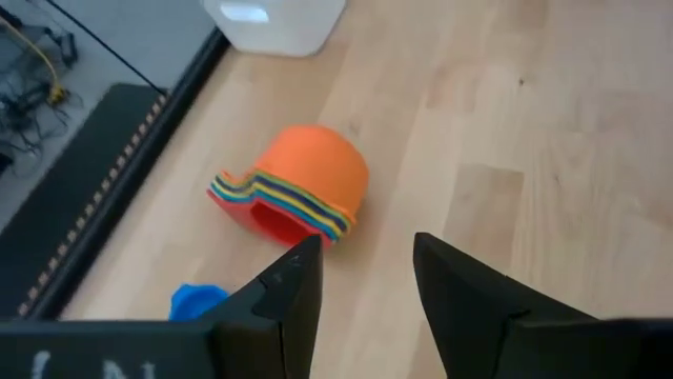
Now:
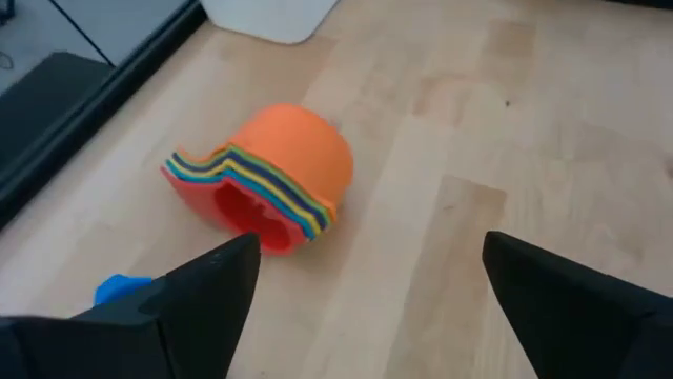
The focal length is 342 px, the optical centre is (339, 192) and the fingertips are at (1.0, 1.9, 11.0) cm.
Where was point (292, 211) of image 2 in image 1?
[316, 220]
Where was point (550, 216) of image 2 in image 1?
[570, 192]
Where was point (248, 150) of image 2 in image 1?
[271, 173]
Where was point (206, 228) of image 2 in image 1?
[251, 240]
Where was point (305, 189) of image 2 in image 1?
[323, 201]
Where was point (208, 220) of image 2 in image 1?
[251, 233]
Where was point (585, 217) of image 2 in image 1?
[607, 189]
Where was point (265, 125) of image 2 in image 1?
[284, 149]
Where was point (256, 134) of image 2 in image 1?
[277, 158]
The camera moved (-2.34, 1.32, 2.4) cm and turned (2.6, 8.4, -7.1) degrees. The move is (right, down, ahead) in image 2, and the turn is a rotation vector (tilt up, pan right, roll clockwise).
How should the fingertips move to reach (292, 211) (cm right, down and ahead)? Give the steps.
In image 1: (316, 220)
Lens distortion: small
With the camera's turn undone = (316, 220) rotated by (-2.6, -8.4, 7.1) degrees = (260, 230)
Disparity in x = 260 - 292 = -32 px
Pixels from centre = 260 - 339 = -79 px
Depth = (focal length * move right - pixels from centre * move ahead) / disparity = (342 * (-2.34) - (-79) * 2.4) / (-32) = (-800.28 - (-189.6)) / (-32) = -610.68 / (-32) = 19.1 cm
Right of the camera = (x - centre x) * depth / focal length = (292 - 339) * 19.1 / 342 = -2.6 cm
Down from the camera = (y - centre y) * depth / focal length = (211 - 192) * 19.1 / 342 = 1.1 cm
From the fingertips = (right, down, depth) - fingertips = (-2.6, 1.1, 19.1) - (1.0, 1.9, 11.0) = (-3.6, -0.8, 8.1) cm
Between the fingers? no
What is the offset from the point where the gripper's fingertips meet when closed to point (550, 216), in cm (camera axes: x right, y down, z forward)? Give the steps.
In image 1: (570, 192)
Lens distortion: small
With the camera's turn undone = (570, 192) rotated by (-2.6, -8.4, 7.1) degrees = (501, 230)
Disparity in x = 501 - 550 = -49 px
Pixels from centre = 501 - 339 = 162 px
Depth = (focal length * move right - pixels from centre * move ahead) / disparity = (342 * (-2.34) - 162 * 2.4) / (-49) = (-800.28 - 388.8) / (-49) = -1189.08 / (-49) = 24.3 cm
Right of the camera: about 15.2 cm
Down from the camera: about 1.7 cm
From the fingertips = (right, down, depth) - fingertips = (15.2, 1.7, 24.3) - (1.0, 1.9, 11.0) = (14.2, -0.2, 13.3) cm
Between the fingers? no
